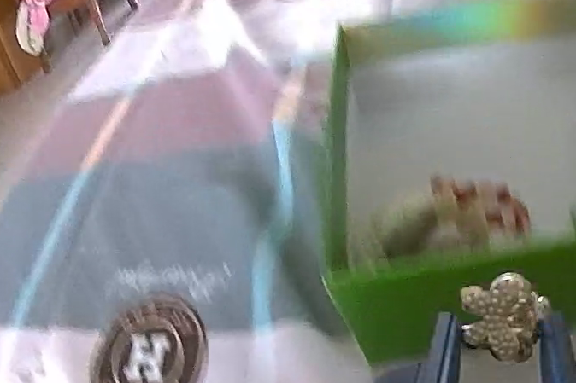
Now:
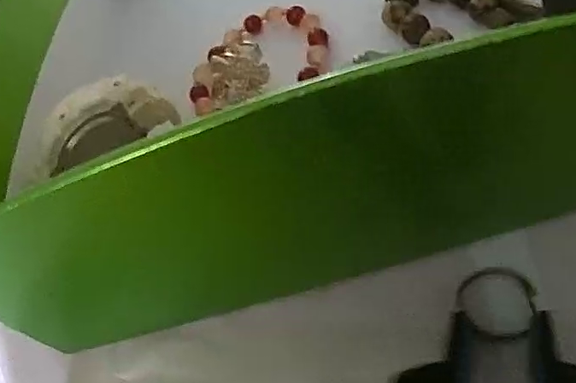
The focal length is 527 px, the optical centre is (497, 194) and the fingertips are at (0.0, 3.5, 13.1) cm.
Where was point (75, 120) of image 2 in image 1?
[416, 220]
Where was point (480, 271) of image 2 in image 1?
out of view
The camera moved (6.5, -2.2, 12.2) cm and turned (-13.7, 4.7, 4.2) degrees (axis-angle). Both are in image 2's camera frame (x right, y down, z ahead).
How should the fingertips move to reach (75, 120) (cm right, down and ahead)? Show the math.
Match in image 1: (416, 220)
Lens distortion: too large to triangulate
Estimated depth ≈ 12.0 cm
Right of the camera ≈ -12.8 cm
Down from the camera ≈ -2.2 cm
From the fingertips = (right, down, depth) − fingertips = (-12.8, -2.2, 12.0) − (0.0, 3.5, 13.1) = (-12.8, -5.7, -1.1) cm
Between the fingers? no
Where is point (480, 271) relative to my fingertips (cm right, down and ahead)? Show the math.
Match in image 1: out of view, so can't triangulate
Estimated depth ≈ 14.0 cm
Right of the camera = (x − centre x) × depth / focal length = (480 − 497) × 14.0 / 527 = -0.5 cm
Down from the camera = (y − centre y) × depth / focal length = (271 − 194) × 14.0 / 527 = 2.0 cm
From the fingertips = (right, down, depth) − fingertips = (-0.5, 2.0, 14.0) − (0.0, 3.5, 13.1) = (-0.5, -1.5, 0.9) cm
Between the fingers? maybe
